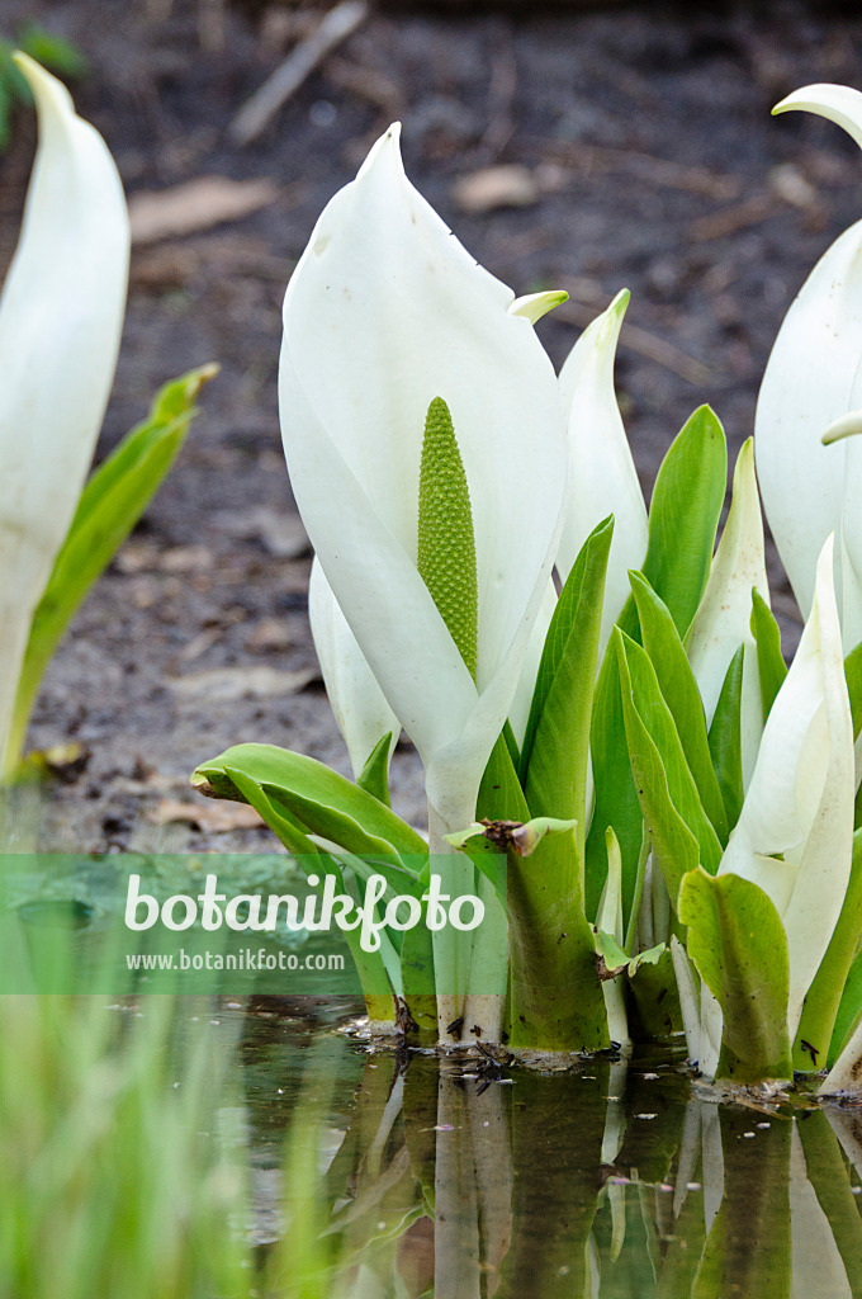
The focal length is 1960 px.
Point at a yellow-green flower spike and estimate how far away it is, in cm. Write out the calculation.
Position in the image: (448, 533)
Edges: (435, 397), (474, 679)
Size in pixels = √((474 - 435)² + (679 - 397)²) = 285 px
Actual size ≈ 6.2 cm
Depth = focal length × actual size / size in pixels = 1960 × 6.2 / 285 = 42.6 cm
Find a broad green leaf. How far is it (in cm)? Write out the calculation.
Position in the image: (683, 598)
Edges: (590, 913), (706, 407)
Size in pixels = √((706 - 590)² + (913 - 407)²) = 519 px
Actual size ≈ 12.9 cm
Depth = focal length × actual size / size in pixels = 1960 × 12.9 / 519 = 48.7 cm
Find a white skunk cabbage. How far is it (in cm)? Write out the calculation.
Position in the image: (435, 423)
Edges: (378, 142), (472, 817)
Size in pixels = √((472 - 378)² + (817 - 142)²) = 682 px
Actual size ≈ 14.8 cm
Depth = focal length × actual size / size in pixels = 1960 × 14.8 / 682 = 42.5 cm
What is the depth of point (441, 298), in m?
0.424
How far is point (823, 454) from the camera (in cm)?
46.1
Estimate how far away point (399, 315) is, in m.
0.425
